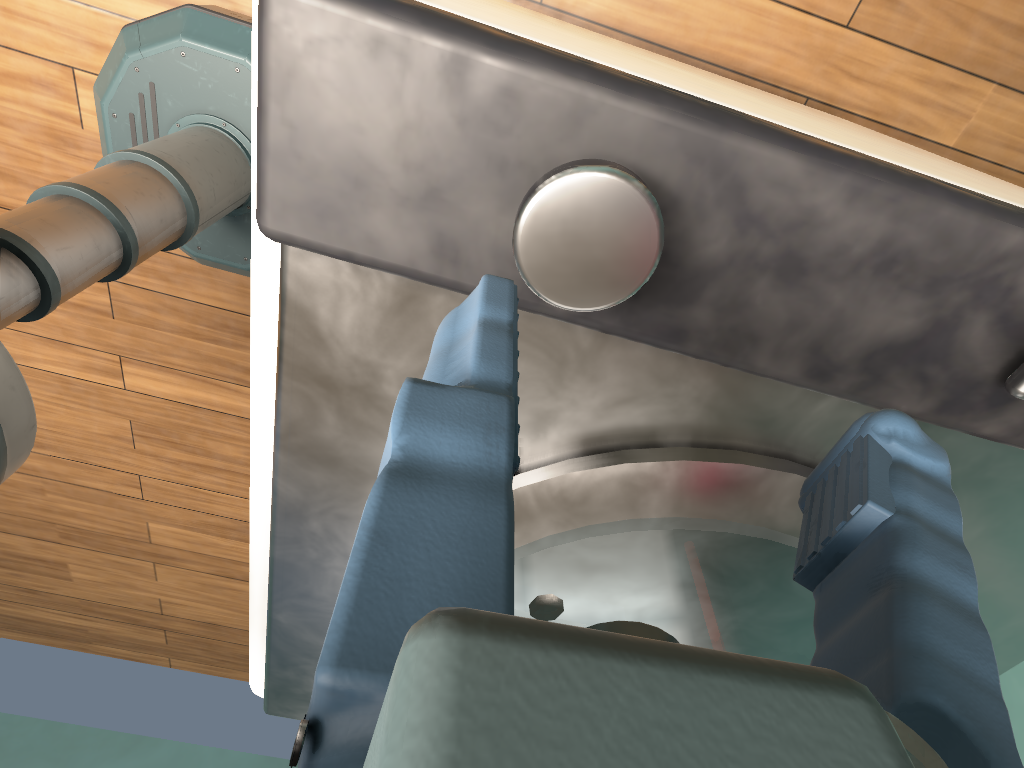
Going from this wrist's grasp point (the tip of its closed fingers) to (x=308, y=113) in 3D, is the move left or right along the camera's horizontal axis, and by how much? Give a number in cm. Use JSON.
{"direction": "left", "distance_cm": 9.5}

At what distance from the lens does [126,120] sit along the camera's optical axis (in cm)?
105.8

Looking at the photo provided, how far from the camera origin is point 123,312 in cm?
154.0

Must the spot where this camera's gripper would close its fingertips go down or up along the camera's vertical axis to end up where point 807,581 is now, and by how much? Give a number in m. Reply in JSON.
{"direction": "down", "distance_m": 0.058}

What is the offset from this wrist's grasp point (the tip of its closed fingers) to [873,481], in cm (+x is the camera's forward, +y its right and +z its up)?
(-3.5, 7.9, -3.5)

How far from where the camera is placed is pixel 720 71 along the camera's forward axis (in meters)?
1.138

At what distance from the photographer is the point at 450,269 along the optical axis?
0.988 feet

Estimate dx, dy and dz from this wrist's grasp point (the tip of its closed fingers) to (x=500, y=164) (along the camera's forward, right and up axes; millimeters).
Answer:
(118, -4, 94)

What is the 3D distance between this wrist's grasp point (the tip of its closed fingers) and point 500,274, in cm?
15.9

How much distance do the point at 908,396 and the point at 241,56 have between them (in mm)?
1157

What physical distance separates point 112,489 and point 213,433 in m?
0.544

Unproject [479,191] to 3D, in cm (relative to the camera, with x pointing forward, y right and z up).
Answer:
(27.6, -1.7, 9.8)

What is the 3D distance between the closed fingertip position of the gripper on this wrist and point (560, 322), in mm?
215

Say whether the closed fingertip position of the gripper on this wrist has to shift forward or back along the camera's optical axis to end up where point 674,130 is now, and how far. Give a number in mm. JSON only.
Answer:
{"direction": "forward", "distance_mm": 106}

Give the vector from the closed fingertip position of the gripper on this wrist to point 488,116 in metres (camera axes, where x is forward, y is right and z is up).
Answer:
(0.106, -0.009, 0.112)

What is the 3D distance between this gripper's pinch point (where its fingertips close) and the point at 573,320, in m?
0.173

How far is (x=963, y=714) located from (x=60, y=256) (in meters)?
0.892

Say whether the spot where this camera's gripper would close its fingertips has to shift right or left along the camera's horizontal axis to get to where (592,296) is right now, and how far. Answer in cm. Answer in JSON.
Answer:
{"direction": "right", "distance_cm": 4.1}

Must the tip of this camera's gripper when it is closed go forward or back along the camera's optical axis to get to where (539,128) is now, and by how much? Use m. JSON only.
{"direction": "forward", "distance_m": 0.108}

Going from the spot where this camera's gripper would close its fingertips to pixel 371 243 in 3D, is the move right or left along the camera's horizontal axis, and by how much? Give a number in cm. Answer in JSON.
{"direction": "left", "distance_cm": 7.4}
